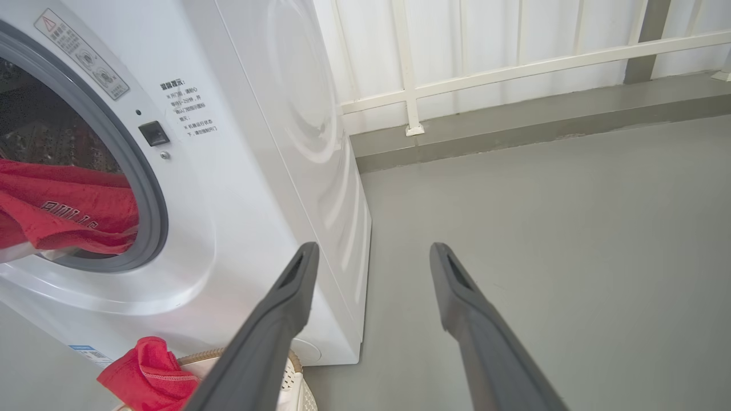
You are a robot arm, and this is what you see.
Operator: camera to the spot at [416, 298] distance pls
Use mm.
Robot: Close to 657 mm.
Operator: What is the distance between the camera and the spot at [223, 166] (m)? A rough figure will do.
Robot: 0.29 m.
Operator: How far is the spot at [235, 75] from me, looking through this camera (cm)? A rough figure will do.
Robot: About 26 cm.
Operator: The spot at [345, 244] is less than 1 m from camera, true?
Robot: Yes
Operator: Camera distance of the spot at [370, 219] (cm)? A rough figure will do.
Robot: Approximately 92 cm.
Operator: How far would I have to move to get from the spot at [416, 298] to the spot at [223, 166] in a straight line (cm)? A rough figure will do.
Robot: That's roughly 51 cm.
